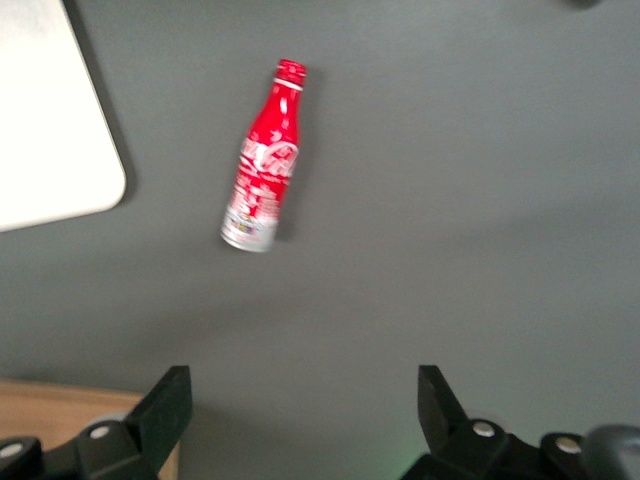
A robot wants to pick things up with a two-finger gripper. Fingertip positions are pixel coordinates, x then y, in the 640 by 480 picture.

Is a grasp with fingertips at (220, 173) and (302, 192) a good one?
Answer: Yes

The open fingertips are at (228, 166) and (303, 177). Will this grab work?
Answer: Yes

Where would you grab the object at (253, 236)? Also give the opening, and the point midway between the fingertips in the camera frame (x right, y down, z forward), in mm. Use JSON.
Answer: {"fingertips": [[234, 147], [303, 168]], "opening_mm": 72, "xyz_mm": [-57, -84, 394]}

